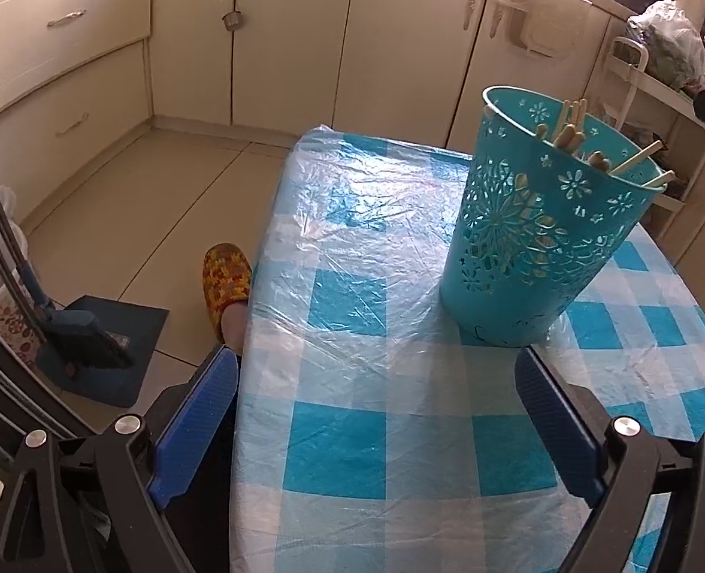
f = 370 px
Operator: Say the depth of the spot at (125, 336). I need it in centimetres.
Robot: Roughly 66 centimetres.
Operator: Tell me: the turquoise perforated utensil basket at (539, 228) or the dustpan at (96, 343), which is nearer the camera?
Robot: It looks like the turquoise perforated utensil basket is nearer.
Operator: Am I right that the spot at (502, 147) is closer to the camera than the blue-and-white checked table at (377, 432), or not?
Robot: Yes.
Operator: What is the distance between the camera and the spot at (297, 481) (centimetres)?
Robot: 18 centimetres.
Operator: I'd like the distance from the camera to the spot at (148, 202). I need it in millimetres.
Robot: 953 millimetres from the camera.
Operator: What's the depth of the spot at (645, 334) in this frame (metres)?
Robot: Roughly 0.28 metres.
